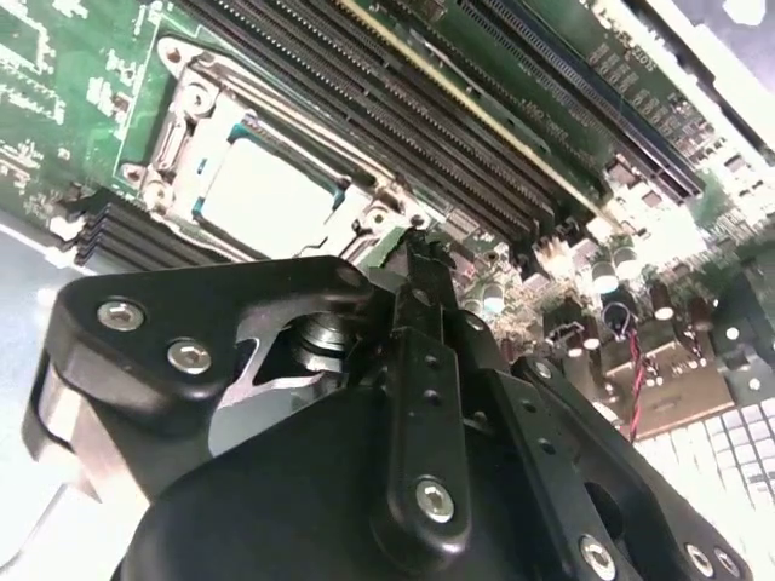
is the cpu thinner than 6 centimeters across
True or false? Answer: true
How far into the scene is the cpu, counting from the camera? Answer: 16.8 centimeters
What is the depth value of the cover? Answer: 16.7 centimeters
